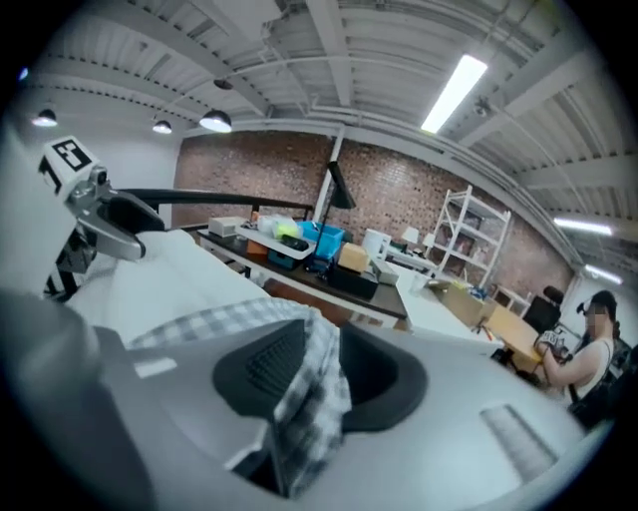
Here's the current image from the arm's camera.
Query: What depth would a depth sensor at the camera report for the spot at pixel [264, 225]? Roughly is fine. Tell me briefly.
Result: Looks like 75 cm.
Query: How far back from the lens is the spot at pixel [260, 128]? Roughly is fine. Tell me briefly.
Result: Around 277 cm.
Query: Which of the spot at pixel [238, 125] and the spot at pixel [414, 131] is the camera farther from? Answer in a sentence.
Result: The spot at pixel [238, 125] is the more distant one.
